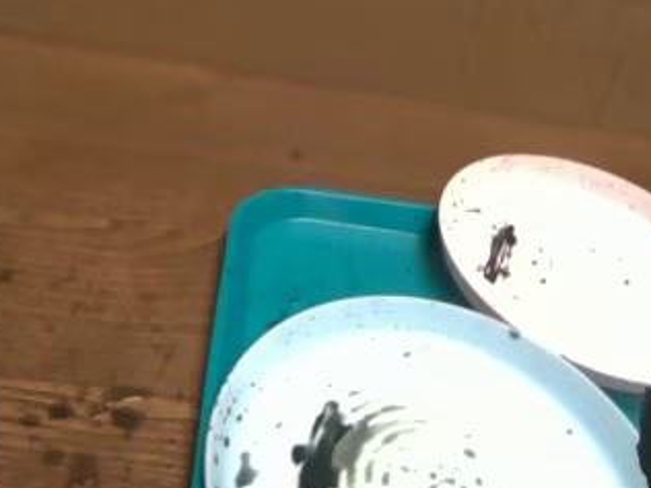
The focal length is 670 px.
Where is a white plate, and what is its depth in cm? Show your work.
Pixel: (487, 443)
Opposite edges: (213, 415), (623, 415)
Size in the image = 623 - 213 = 410 px
True size ≈ 18.1 cm
Distance from the camera = focal length × true size / size in the image = 670 × 18.1 / 410 = 29.6 cm
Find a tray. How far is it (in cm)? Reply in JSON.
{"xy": [326, 246], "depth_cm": 40.1}
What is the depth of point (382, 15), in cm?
58.7
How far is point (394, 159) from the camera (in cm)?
51.3
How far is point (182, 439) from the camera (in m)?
0.28
